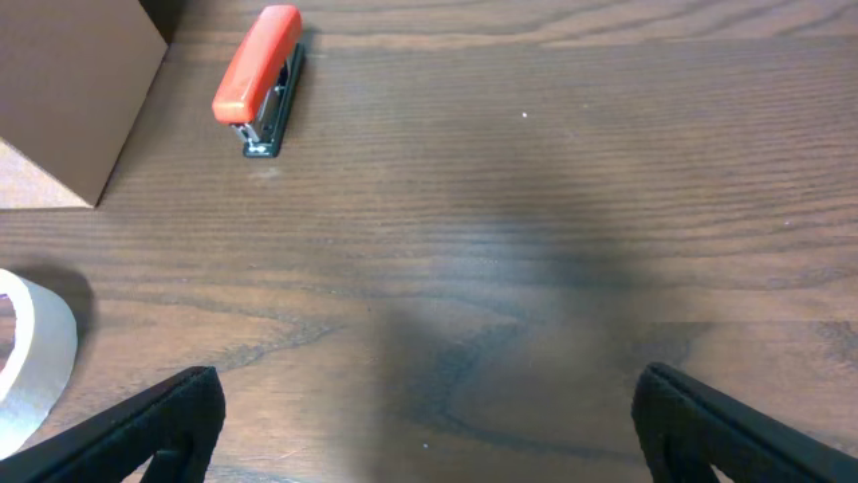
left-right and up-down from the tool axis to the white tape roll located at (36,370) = left by 16.3 centimeters, down by 5.4 centimeters
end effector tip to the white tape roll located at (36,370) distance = 18.5 centimeters
